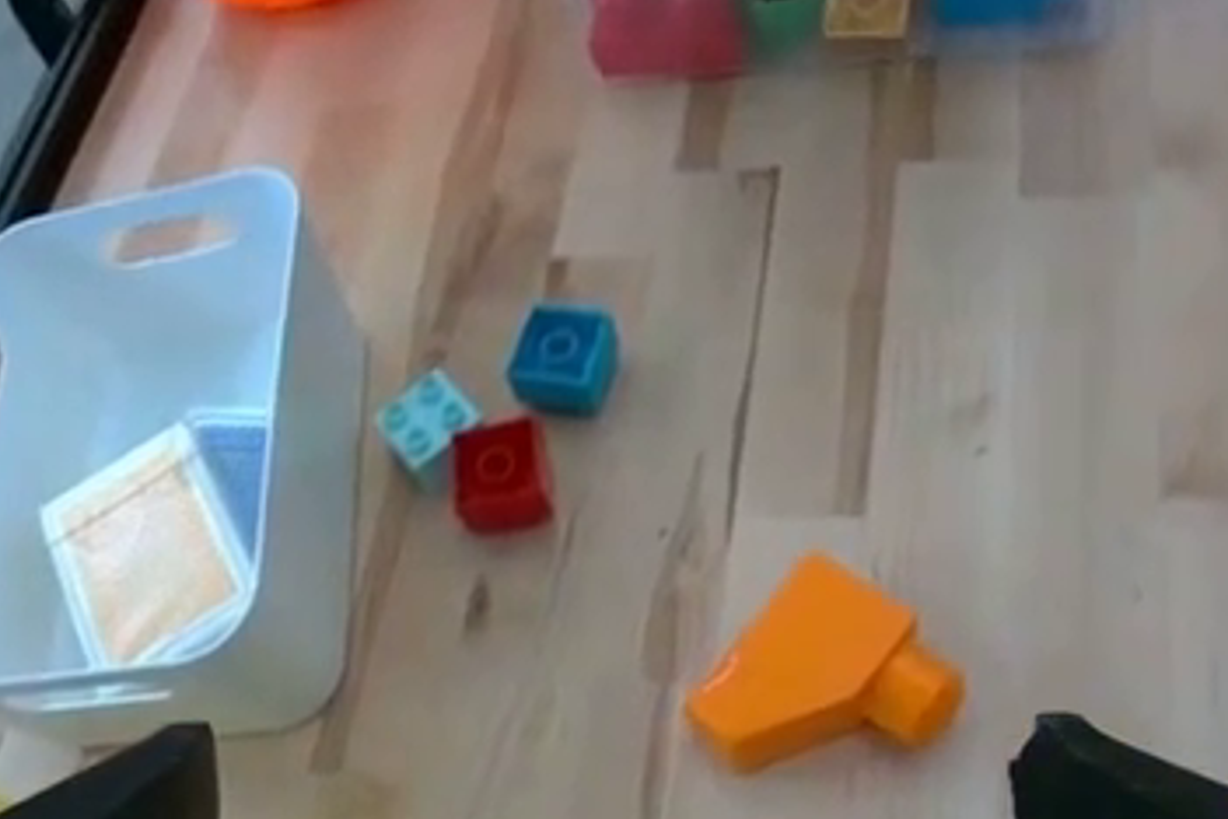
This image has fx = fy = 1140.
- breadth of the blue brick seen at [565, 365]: 39mm.
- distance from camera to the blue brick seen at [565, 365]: 412mm.
